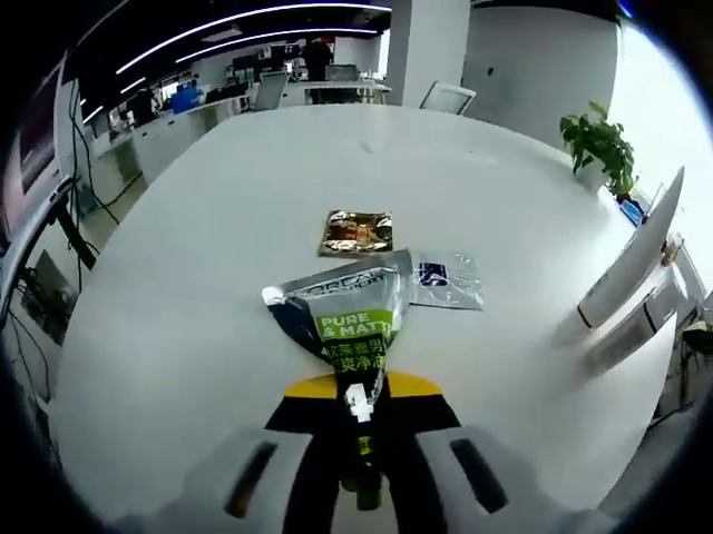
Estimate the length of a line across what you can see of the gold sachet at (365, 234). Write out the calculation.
Real span: about 6.6 cm
Edges: (323, 234), (392, 234)
Apparent span = 392 - 323 = 69 px
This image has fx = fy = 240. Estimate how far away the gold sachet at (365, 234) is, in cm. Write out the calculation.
Depth = focal length * real span / apparent span = 240 * 6.6 / 69 = 23.0 cm
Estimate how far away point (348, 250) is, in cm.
20.5
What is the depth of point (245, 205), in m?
0.251
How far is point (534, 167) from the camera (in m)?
0.477
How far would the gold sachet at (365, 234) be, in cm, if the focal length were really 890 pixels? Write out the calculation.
Depth = focal length * real span / apparent span = 890 * 6.6 / 69 = 85.1 cm
